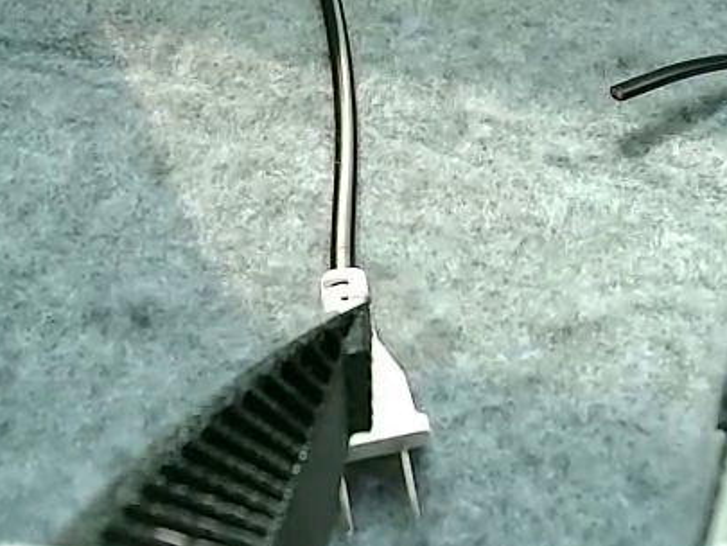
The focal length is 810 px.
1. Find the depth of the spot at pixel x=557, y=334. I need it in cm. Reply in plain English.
17 cm.
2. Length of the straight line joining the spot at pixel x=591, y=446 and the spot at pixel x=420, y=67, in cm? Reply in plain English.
About 10 cm.
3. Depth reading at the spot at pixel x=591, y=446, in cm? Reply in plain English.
16 cm or so.
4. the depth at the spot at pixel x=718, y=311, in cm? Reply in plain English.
17 cm from the camera.
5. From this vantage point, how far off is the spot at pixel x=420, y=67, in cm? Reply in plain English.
It's 20 cm away.
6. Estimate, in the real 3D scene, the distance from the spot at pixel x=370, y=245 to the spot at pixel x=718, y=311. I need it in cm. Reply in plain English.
That's roughly 8 cm.
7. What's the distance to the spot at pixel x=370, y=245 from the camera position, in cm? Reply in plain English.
18 cm, roughly.
